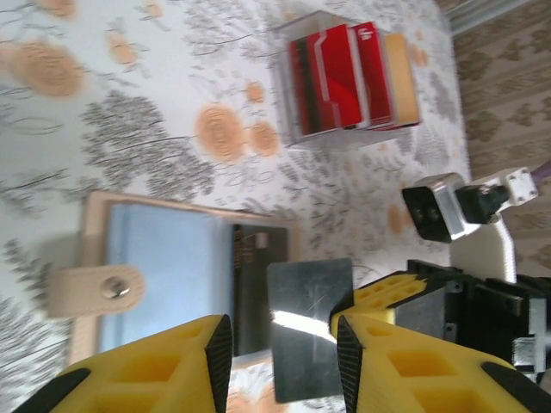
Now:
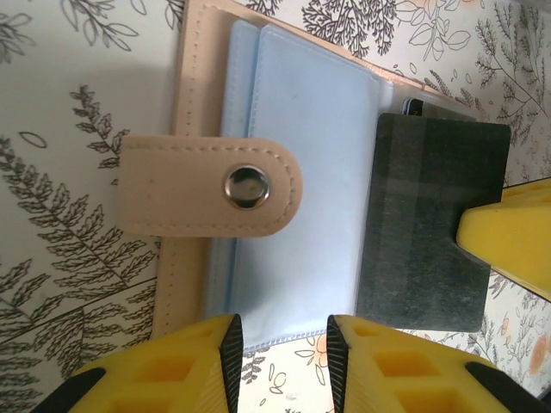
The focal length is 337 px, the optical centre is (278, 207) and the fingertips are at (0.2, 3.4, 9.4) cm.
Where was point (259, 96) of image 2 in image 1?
[130, 239]
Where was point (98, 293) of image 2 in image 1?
[13, 357]
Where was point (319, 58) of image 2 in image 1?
[168, 213]
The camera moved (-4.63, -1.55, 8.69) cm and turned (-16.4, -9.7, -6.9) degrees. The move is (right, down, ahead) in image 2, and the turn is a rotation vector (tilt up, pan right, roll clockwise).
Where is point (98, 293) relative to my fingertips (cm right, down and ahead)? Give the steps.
In image 1: (13, 357)
Lens distortion: small
Without the rotation = (13, 357) rotated by (16.4, 9.7, 6.9) degrees = (100, 219)
Parallax in y = 219 − 293 = -74 px
Pixels from centre = 219 − 207 = 12 px
Depth = (focal length × move down − pixels from centre × move ahead) / parallax = (337 × (-1.55) − 12 × 8.69) / (-74) = (-522.35 − 104.28) / (-74) = -626.63 / (-74) = 8.5 cm
Right of the camera = (x − centre x) × depth / focal length = (98 − 278) × 8.5 / 337 = -4.5 cm
Down from the camera = (y − centre y) × depth / focal length = (293 − 207) × 8.5 / 337 = 2.2 cm
Offset = (right, down, depth) − fingertips = (-4.5, 2.2, 8.5) − (0.2, 3.4, 9.4) = (-4.7, -1.2, -0.9) cm
Is that point where the fingertips would close? maybe
